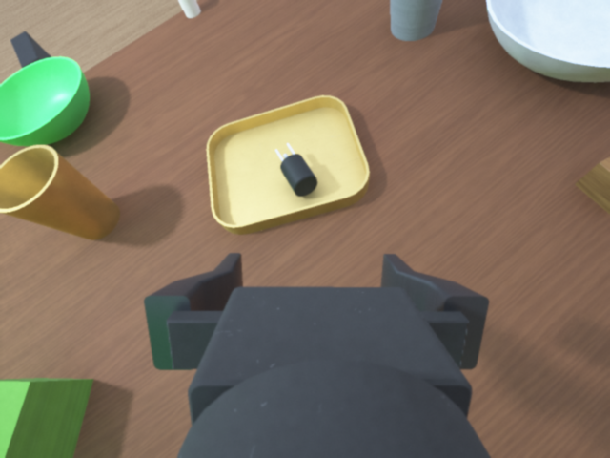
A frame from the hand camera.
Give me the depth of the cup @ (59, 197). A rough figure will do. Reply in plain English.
The depth is 0.26m.
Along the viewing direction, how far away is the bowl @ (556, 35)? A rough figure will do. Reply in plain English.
Roughly 0.32m from the viewpoint.
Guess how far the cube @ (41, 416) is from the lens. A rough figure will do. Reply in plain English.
Roughly 0.22m.
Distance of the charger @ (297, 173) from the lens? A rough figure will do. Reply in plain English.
Somewhere near 0.28m.
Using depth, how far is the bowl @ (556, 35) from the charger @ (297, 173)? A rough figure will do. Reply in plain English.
About 0.31m.
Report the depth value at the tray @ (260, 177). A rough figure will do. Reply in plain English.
Roughly 0.32m from the viewpoint.
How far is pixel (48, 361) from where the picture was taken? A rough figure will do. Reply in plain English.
About 0.28m from the camera.
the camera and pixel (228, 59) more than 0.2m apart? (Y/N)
Y.
